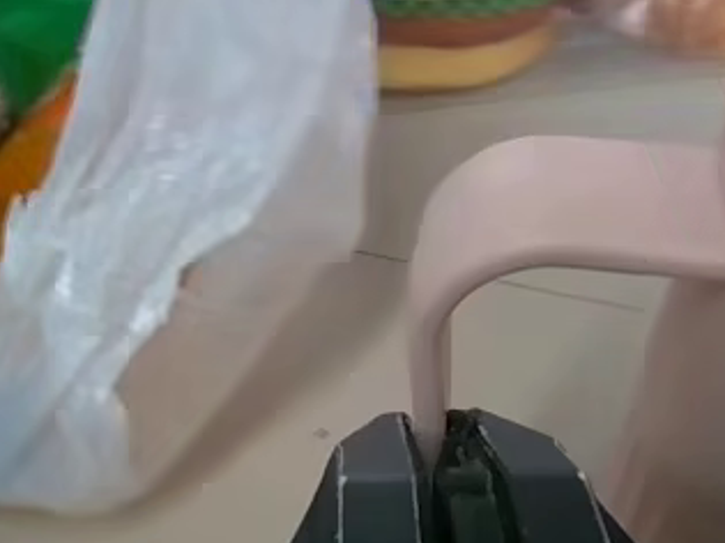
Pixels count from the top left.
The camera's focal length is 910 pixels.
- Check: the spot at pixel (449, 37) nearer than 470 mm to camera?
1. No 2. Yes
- 2
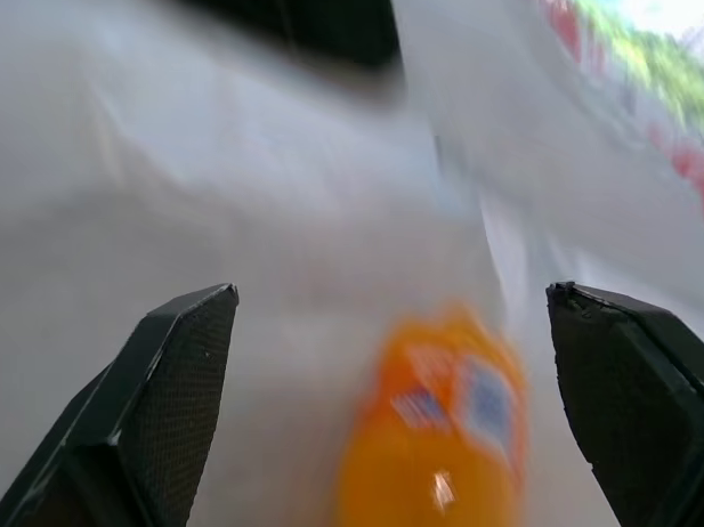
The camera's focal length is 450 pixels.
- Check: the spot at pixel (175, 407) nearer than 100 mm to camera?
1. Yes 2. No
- 1
